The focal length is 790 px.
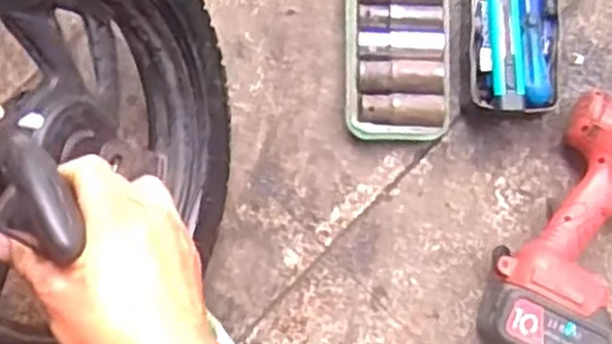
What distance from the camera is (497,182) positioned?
745 mm

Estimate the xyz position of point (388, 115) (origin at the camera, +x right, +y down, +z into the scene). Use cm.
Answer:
(7.6, -5.2, 72.2)

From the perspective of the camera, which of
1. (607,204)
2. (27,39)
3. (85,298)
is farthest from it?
(607,204)

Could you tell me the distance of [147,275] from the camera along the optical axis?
429 millimetres

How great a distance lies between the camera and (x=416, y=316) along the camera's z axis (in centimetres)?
73.1

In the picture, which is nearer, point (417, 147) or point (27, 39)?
point (27, 39)

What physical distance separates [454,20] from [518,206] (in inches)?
7.59

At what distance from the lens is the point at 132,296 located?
0.423 metres

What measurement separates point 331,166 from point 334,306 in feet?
0.425

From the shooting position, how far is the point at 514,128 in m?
0.755

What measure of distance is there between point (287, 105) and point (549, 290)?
292 mm

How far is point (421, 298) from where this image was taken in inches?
28.88

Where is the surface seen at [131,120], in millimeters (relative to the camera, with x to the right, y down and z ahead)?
(-157, -46, 737)

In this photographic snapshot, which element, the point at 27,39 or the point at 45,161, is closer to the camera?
the point at 45,161

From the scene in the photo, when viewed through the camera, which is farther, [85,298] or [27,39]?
[27,39]

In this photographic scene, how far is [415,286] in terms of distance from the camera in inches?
28.93

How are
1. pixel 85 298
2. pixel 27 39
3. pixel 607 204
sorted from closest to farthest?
pixel 85 298, pixel 27 39, pixel 607 204

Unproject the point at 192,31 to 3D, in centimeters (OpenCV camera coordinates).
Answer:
(-8.9, -11.1, 64.3)

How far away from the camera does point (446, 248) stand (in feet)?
2.425

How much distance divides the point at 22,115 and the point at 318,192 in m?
0.295

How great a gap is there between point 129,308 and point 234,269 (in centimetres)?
31.7

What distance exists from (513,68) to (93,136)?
1.194 ft

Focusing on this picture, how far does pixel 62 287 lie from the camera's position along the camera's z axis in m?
0.438
